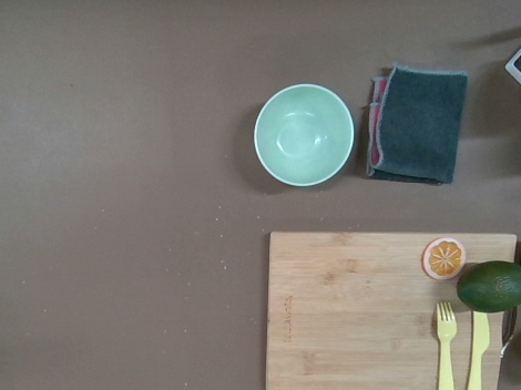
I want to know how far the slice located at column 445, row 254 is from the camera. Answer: approx. 0.568 metres
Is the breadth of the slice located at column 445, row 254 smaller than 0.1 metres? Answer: yes
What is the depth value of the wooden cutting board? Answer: approx. 0.595 metres
